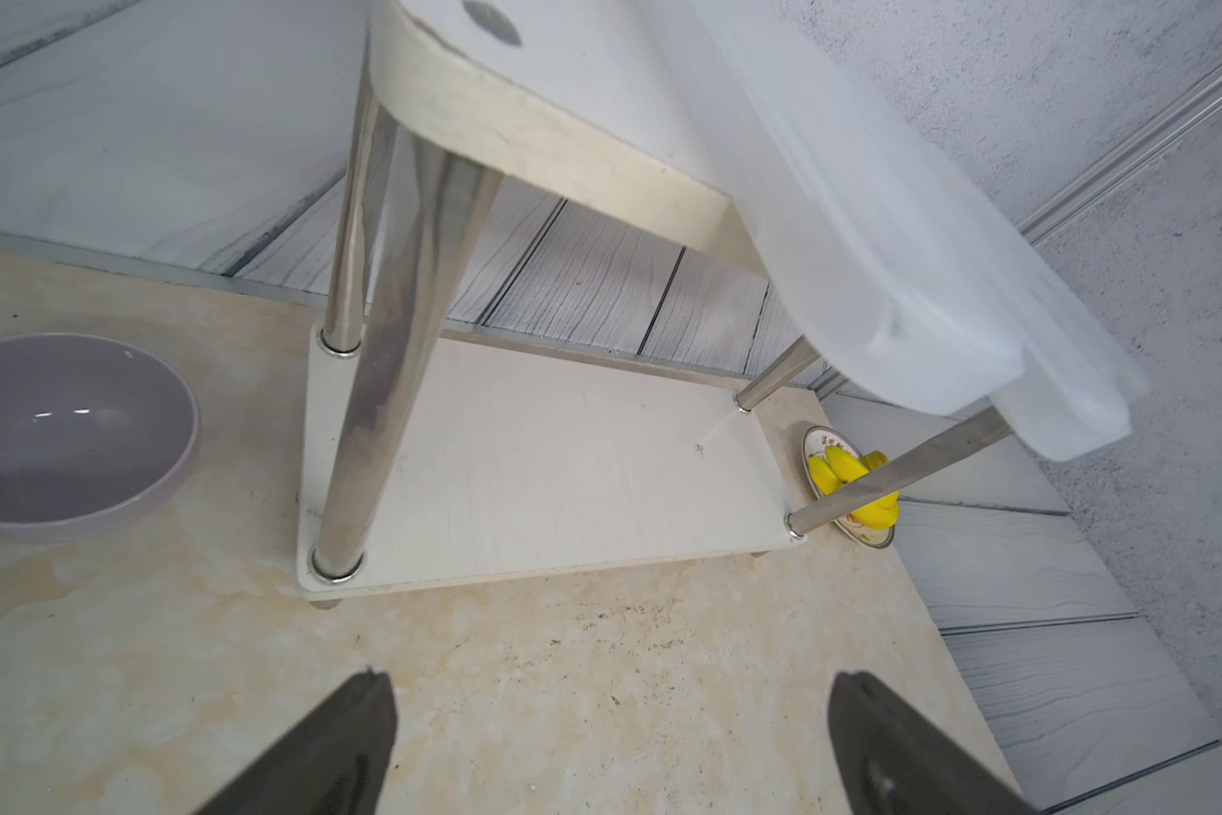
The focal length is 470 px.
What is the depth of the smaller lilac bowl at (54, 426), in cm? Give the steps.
True size ≈ 11.4 cm
Edge pixels: (53, 333), (53, 541)
Apparent size = 541 - 333 = 208 px
Depth = focal length · true size / apparent size = 470 · 11.4 / 208 = 25.8 cm
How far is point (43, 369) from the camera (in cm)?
26.7
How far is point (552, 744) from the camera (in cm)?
35.3
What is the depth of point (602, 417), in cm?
46.1
